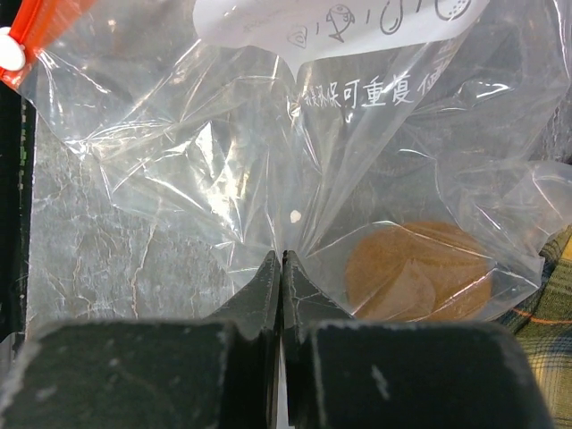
**Question:** What's the camera depth reading for the surface at 371,294?
**Answer:** 19.2 centimetres

**Question:** I'd like the distance from the camera to the surface at 20,242.
**Answer:** 20.8 centimetres

**Question:** Give the depth of the surface at 323,158 relative to the camera.
**Answer:** 18.3 centimetres

**Question:** Guess how far the surface at 66,222 is from the lens.
**Answer:** 20.0 centimetres

**Question:** Tell me the distance between the camera and the surface at 170,170.
**Answer:** 19.1 centimetres

